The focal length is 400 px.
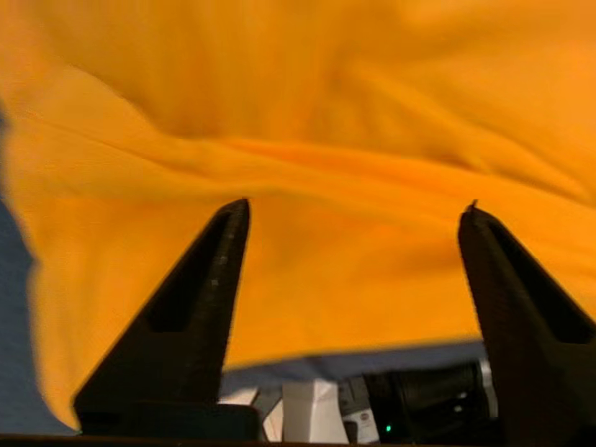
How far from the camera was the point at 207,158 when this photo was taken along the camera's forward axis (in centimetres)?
15.6

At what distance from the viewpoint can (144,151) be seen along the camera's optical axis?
155 mm

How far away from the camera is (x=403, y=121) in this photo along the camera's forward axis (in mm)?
157

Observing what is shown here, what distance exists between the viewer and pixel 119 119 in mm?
152

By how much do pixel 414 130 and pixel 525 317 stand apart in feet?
0.313

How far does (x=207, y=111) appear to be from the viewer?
15.4 centimetres

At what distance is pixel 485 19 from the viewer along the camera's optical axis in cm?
14.5

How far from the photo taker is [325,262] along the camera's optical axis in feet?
0.608

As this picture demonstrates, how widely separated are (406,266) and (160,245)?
4.16 inches

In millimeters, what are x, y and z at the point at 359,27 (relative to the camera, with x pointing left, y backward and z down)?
(-22, -144, -70)

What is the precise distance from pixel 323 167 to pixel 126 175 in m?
0.076

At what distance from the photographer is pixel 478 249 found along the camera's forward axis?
0.108 metres

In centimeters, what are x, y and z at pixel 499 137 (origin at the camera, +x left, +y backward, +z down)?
(-8.3, -16.2, -3.5)

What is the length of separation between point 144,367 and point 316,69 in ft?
0.387

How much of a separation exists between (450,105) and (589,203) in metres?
0.085

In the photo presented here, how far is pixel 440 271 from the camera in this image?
0.176 meters

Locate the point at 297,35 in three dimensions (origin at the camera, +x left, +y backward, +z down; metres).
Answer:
(0.000, -0.143, -0.066)

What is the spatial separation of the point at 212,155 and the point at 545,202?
14.6 cm
